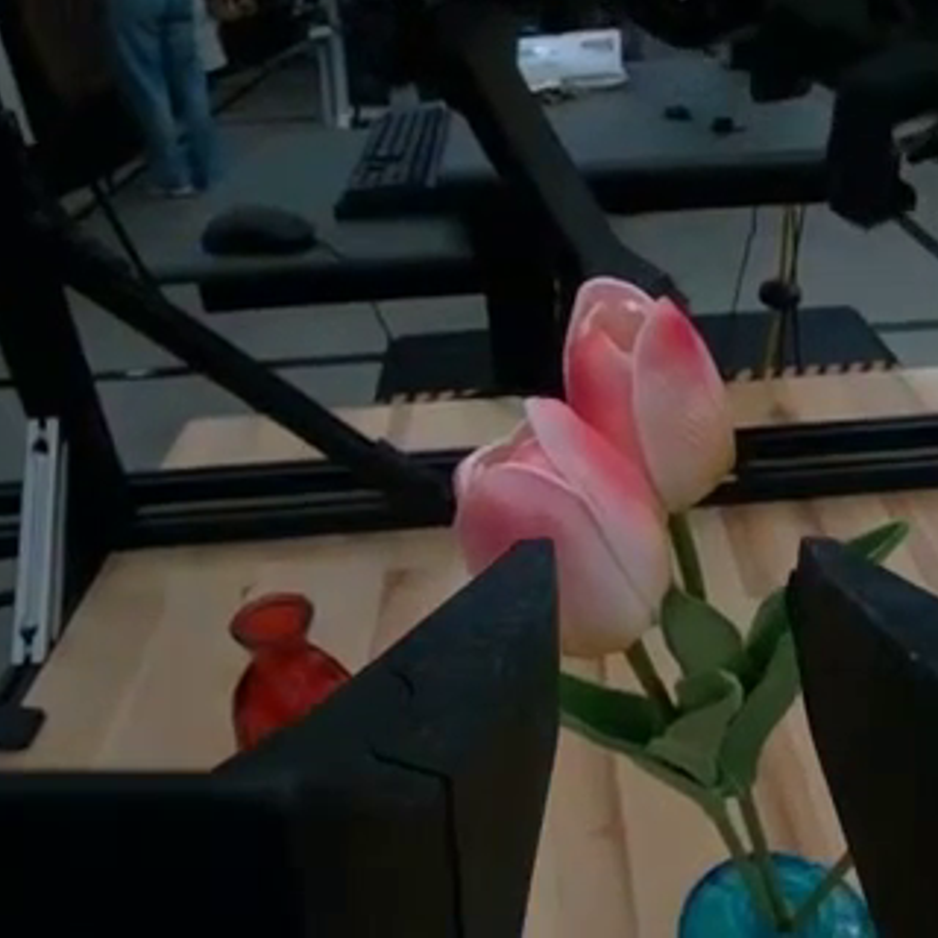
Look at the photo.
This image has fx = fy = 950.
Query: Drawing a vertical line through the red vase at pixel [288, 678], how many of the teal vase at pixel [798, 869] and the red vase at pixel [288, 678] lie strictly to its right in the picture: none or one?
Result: one
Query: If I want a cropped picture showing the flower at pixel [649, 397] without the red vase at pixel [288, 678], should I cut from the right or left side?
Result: left
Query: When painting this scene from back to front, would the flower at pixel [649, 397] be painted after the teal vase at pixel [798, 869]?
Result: yes
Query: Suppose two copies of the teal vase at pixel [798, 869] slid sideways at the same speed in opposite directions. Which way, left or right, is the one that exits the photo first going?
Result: right
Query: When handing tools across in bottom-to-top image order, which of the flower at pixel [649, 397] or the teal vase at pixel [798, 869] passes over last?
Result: the flower
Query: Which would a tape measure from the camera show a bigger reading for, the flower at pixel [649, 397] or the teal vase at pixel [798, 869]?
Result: the teal vase
